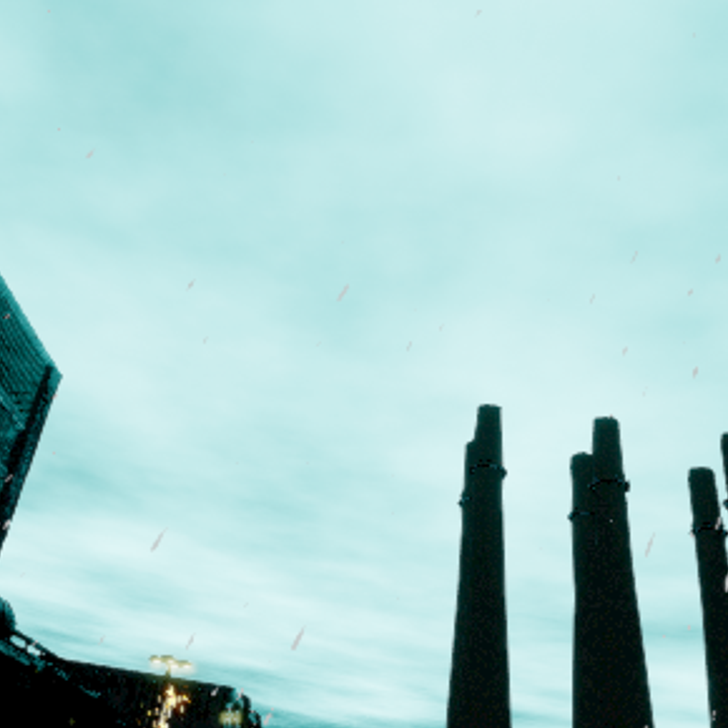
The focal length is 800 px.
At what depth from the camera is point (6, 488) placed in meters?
24.8

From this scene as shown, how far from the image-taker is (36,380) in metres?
26.3

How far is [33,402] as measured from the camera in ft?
86.4

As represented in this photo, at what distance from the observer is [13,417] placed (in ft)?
82.3

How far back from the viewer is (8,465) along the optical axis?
25.2m
